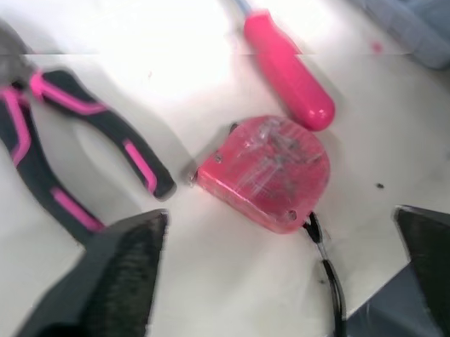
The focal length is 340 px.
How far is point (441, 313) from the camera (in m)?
0.081
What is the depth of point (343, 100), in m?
0.205
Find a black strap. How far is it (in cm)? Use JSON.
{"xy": [312, 226], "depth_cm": 16.6}
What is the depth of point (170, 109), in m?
0.184
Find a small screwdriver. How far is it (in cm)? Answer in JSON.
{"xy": [306, 99], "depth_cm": 18.4}
